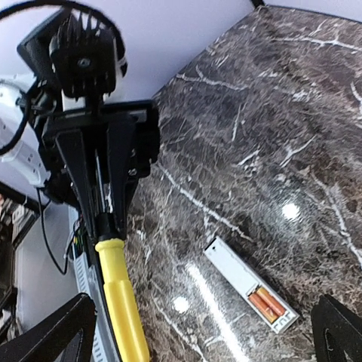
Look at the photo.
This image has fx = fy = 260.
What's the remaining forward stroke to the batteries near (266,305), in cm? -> 11.6 cm
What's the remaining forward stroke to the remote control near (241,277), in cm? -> 15.5 cm
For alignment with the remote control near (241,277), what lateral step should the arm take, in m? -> right: 0.045 m
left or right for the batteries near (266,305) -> right
